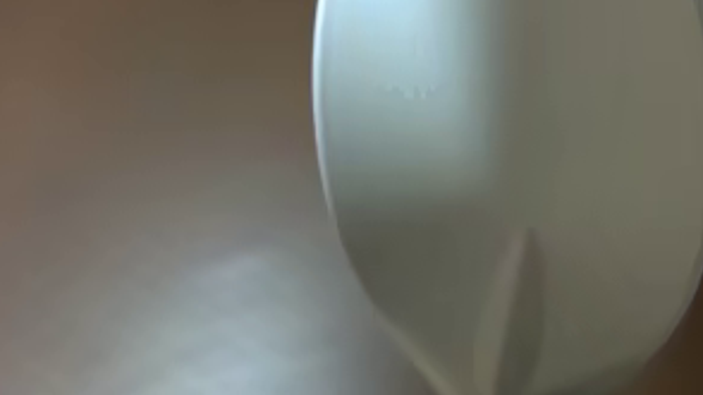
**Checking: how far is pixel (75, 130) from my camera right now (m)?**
It's about 0.189 m away.

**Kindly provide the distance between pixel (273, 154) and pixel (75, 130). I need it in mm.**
44 mm

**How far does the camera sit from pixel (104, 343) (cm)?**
Its depth is about 19.6 cm.

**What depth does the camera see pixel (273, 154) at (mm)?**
The depth is 185 mm.

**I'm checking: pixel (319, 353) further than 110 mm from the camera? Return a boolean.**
True

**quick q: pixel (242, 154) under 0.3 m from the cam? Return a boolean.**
True

